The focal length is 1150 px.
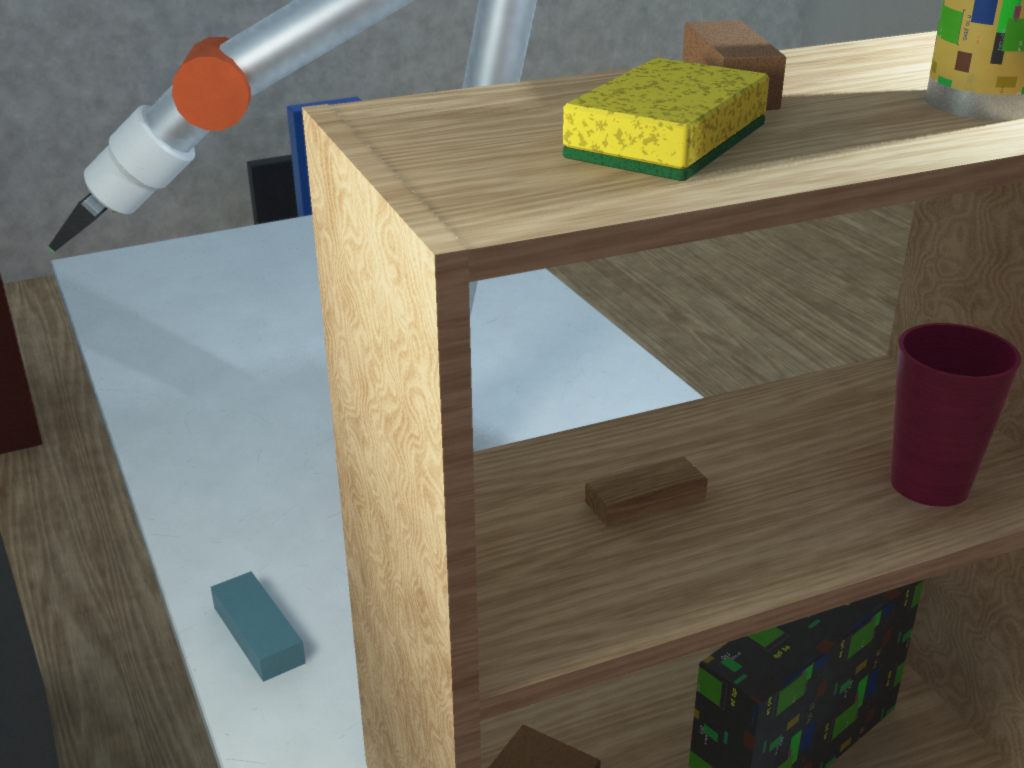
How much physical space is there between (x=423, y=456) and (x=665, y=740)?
1.680ft

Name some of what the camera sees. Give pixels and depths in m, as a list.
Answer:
- box [803, 685]: 0.867 m
- cup [947, 408]: 0.769 m

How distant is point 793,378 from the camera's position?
976 millimetres

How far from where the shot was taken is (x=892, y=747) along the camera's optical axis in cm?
98.8

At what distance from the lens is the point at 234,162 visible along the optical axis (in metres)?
4.108

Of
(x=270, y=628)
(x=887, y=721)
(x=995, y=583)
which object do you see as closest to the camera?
(x=995, y=583)

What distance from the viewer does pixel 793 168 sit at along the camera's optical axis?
0.608 metres

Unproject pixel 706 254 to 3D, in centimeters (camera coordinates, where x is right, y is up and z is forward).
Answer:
(70.0, 46.6, 413.6)

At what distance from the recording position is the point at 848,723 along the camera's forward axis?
0.962 metres

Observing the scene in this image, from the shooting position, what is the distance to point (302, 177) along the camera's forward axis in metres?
3.158

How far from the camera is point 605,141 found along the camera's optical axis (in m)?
0.604

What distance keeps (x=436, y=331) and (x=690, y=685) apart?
632mm

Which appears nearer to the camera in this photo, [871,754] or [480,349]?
[871,754]

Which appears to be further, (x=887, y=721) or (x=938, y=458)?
(x=887, y=721)

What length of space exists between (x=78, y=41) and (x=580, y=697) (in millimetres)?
3336

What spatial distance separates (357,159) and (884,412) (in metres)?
0.513

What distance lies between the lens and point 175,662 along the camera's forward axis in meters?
2.368

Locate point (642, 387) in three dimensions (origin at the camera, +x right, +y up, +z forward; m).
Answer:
(0.176, -0.005, 1.548)
